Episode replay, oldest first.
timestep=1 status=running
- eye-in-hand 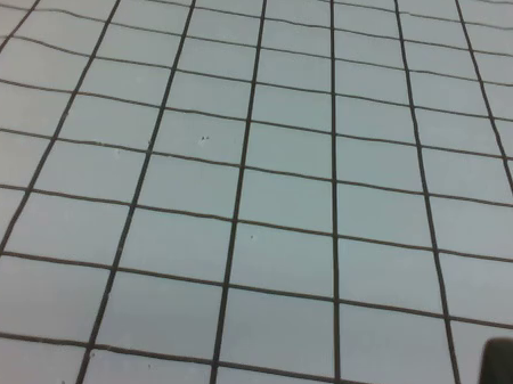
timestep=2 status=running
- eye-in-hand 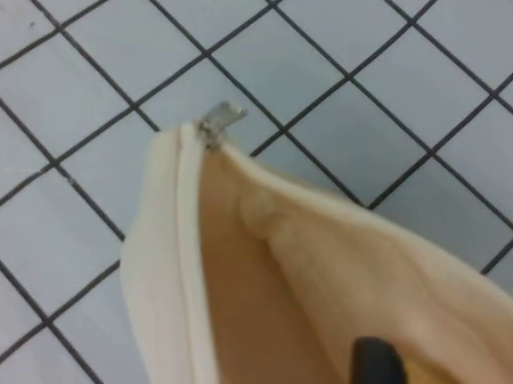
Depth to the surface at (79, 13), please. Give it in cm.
33.8 centimeters
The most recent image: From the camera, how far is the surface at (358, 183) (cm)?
33.0 centimeters
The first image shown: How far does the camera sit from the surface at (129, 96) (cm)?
39.3 centimeters
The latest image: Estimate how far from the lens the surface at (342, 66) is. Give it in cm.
35.4 centimeters
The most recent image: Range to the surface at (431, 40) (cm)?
36.7 centimeters
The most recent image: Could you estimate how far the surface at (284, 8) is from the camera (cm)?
36.3 centimeters
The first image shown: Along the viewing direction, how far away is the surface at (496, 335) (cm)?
31.9 centimeters
